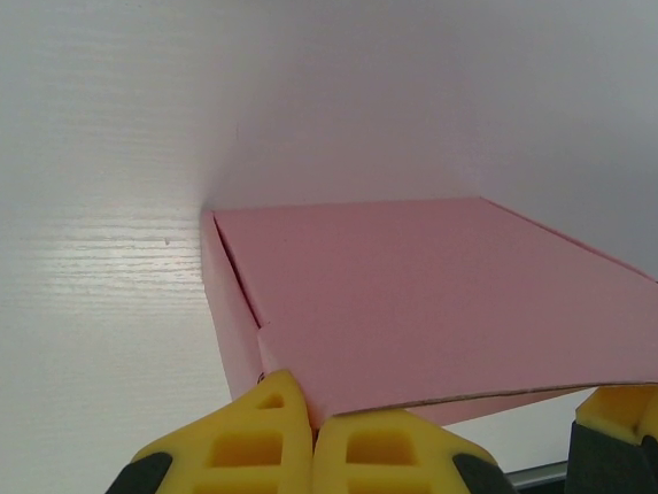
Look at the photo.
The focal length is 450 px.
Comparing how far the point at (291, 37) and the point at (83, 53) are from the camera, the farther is the point at (291, 37).
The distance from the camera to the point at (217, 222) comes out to 18 cm.
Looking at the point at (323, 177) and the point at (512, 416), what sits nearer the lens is the point at (323, 177).
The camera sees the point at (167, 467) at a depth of 6 cm.
